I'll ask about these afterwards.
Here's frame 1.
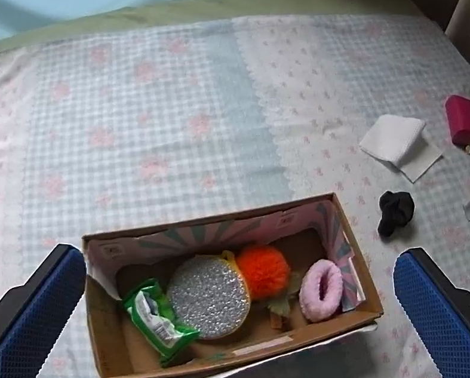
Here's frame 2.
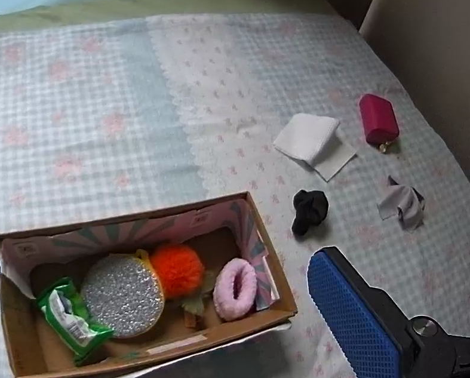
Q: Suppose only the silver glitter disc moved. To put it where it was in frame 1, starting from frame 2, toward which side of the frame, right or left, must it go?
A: right
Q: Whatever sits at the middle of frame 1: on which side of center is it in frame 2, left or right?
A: left
